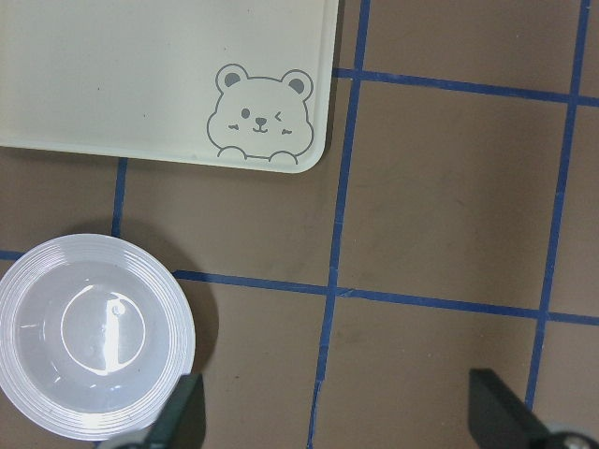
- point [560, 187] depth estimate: 479 mm
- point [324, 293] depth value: 488 mm
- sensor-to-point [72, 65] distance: 471 mm
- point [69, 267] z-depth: 462 mm
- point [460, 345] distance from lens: 491 mm
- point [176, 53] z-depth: 470 mm
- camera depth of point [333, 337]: 491 mm
